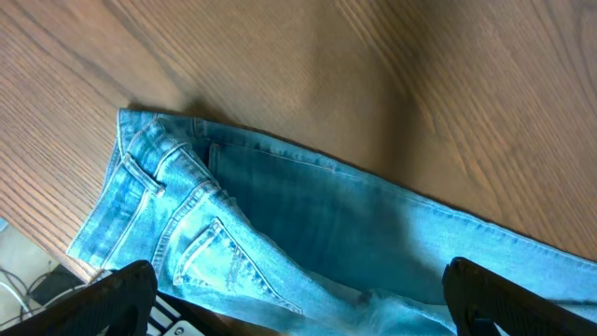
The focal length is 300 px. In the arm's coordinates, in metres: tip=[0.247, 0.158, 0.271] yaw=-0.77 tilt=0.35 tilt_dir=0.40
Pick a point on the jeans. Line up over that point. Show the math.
Jeans: pixel (235, 252)
Spot straight below the gripper: (267, 164)
Gap right in the picture ≈ -0.034 m
Gap up in the picture ≈ -0.073 m
Picture right, in the arm's axes = (cos(yaw), sin(yaw)) = (cos(-0.77), sin(-0.77)) = (0.718, -0.696)
Picture up, in the arm's axes = (-sin(yaw), cos(yaw)) = (0.696, 0.718)
Move = gap right × picture right + gap up × picture up = -0.034 × (0.718, -0.696) + (-0.073) × (0.696, 0.718) = (-0.075, -0.029) m
New position = tip + move = (0.247, 0.158) + (-0.075, -0.029) = (0.172, 0.129) m
Length of the move = √((-0.075)² + (-0.029)²) = 0.080 m
Lined up before the move (within 0.02 m)? 0.080 ≥ 0.02, so no
